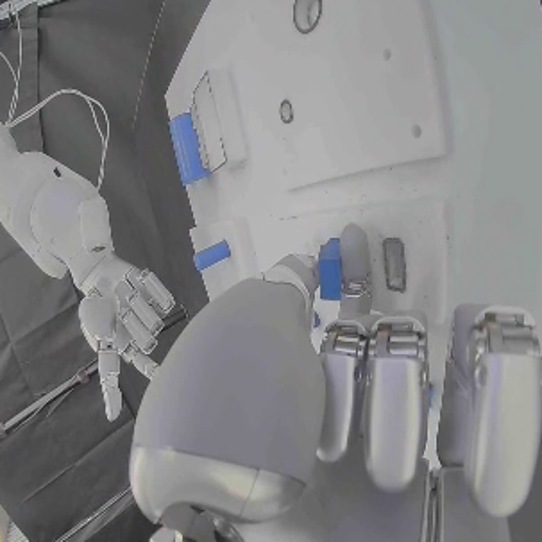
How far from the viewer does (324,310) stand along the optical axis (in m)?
0.183

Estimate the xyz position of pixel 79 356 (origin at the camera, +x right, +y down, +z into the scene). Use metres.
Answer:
(-0.817, 0.272, 0.840)

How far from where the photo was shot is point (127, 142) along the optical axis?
87.0cm

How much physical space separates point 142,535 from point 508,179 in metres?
1.177

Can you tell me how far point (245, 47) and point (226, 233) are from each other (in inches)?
5.53

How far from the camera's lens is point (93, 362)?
578 millimetres

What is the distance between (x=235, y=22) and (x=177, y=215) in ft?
1.098

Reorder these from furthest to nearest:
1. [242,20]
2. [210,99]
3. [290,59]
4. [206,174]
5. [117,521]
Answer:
[117,521] > [206,174] > [210,99] > [242,20] > [290,59]

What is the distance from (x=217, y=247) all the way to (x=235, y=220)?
0.032m

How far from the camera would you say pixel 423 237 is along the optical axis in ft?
0.320

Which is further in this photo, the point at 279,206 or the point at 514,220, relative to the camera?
the point at 279,206

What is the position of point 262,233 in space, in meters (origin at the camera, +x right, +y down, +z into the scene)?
(-0.008, -0.027, 0.219)

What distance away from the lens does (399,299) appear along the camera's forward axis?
11.7 cm

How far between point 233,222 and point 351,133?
0.147 m

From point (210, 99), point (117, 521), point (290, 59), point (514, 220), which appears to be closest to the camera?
point (514, 220)

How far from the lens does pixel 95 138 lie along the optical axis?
79.9 centimetres

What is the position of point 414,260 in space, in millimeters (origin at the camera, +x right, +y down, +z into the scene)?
(68, -5, 104)

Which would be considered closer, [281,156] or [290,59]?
[290,59]

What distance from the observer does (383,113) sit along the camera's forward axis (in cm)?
9.4

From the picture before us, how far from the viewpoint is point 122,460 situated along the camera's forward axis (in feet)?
3.048

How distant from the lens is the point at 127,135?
86.4 cm

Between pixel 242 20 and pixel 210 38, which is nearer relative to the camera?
pixel 242 20

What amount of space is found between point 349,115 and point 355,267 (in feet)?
0.204
